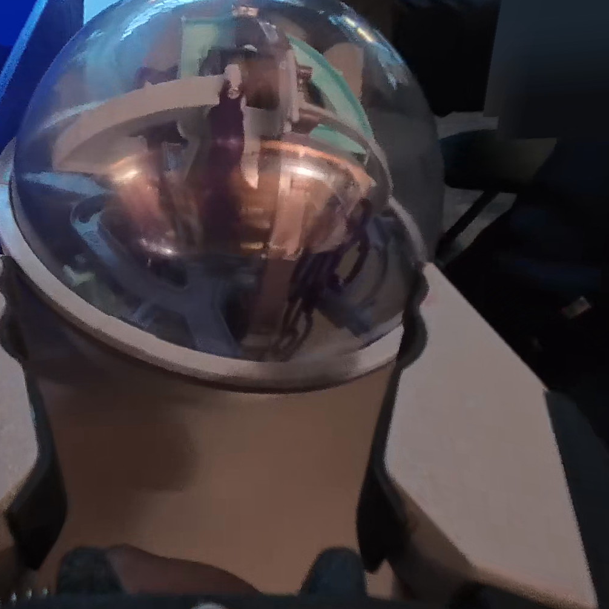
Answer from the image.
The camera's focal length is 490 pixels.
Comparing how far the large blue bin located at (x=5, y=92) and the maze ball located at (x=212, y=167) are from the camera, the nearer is the maze ball.
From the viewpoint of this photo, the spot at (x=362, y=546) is 8 cm away.
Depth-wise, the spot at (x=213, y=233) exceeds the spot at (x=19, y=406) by 5 cm.
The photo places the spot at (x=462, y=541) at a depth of 7 cm.
